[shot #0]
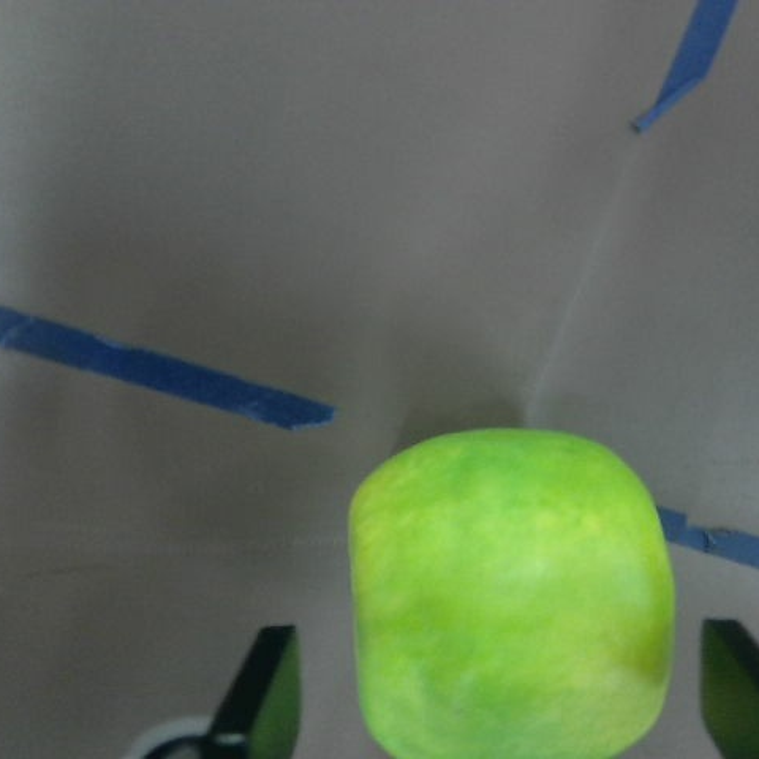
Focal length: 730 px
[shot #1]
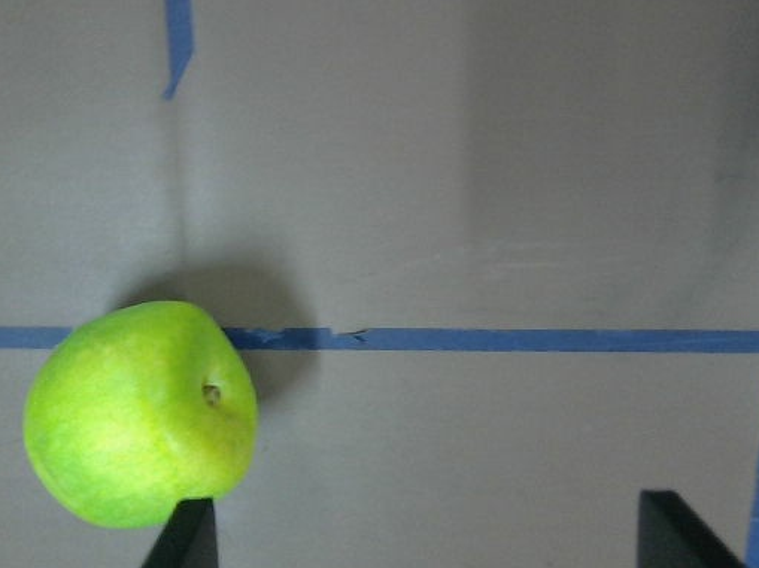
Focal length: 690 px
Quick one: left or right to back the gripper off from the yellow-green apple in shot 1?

Right.

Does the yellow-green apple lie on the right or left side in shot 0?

Right.

